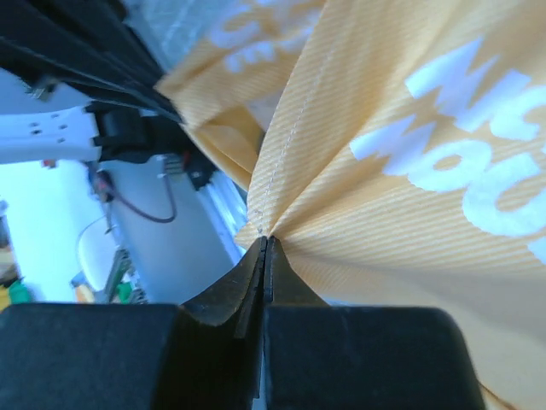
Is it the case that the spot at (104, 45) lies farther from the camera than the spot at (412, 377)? Yes
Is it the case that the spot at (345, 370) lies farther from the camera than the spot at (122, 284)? No
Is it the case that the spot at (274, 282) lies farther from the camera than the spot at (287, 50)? No
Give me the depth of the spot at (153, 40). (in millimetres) 613 millimetres
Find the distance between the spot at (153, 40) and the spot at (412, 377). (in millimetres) 708 millimetres
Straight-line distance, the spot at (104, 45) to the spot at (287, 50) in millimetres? 92 millimetres
